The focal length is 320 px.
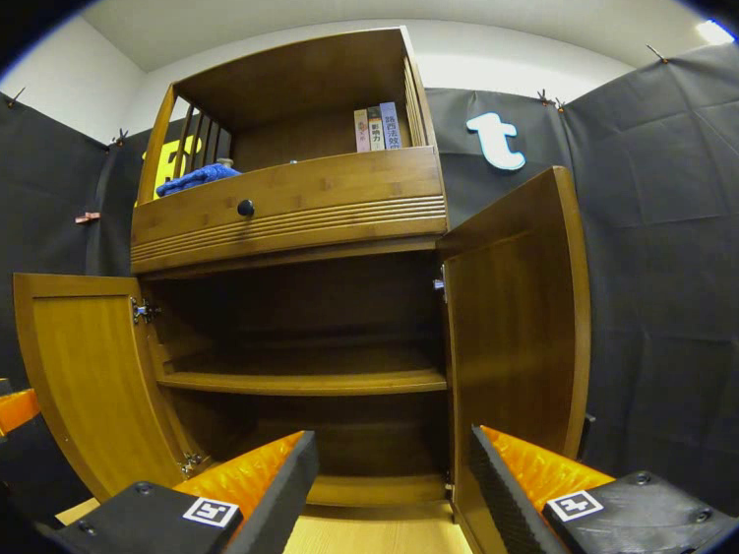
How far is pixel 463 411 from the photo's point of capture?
1.197ft

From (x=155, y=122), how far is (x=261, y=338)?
0.69m

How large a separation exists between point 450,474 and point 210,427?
21.92 inches

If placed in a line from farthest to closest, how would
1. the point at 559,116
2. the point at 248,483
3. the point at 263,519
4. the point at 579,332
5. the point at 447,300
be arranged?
the point at 559,116, the point at 447,300, the point at 579,332, the point at 248,483, the point at 263,519

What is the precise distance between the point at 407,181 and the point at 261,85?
0.58m

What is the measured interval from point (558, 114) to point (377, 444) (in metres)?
1.53

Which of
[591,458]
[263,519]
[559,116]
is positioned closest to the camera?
[263,519]

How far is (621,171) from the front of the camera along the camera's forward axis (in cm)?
77.0

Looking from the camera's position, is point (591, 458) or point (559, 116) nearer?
point (591, 458)

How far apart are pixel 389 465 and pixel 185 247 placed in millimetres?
637

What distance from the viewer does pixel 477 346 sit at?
11.97 inches

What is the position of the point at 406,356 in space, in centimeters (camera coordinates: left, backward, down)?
(-7.3, -59.7, 17.7)

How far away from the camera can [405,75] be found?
0.63 m

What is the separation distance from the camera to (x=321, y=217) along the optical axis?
43.8 centimetres

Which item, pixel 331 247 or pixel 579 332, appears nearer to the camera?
pixel 579 332

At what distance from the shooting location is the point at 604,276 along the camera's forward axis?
0.88m

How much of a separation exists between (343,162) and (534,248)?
1.142 feet

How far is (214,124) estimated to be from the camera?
2.566 feet

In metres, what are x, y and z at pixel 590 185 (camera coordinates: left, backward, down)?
(-0.815, -0.922, -0.402)

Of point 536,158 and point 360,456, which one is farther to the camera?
point 536,158

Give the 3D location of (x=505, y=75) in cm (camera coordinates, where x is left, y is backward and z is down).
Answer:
(-58.3, -104.2, -103.8)

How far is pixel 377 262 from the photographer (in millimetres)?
803

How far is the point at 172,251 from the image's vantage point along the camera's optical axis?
0.46 meters
